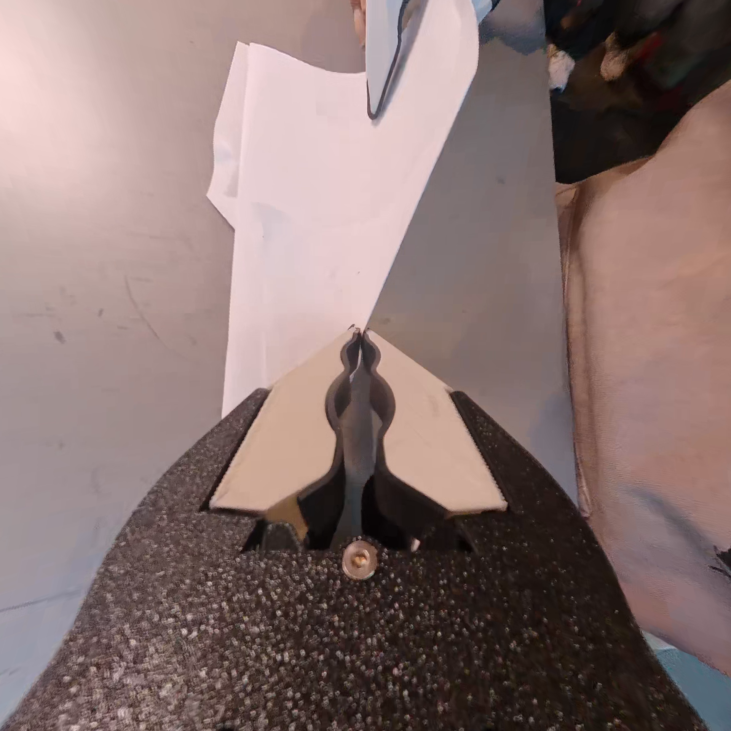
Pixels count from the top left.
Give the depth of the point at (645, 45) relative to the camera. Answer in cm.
Roughly 117.1 cm.

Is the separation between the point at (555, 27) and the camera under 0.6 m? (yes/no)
No.

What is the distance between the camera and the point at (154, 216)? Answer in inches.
Roughly 5.5 in.

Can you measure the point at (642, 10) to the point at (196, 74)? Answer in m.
Roughly 1.523 m.

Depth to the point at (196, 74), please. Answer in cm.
Roughly 16.0 cm.

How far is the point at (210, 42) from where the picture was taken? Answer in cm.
Roughly 16.6 cm.

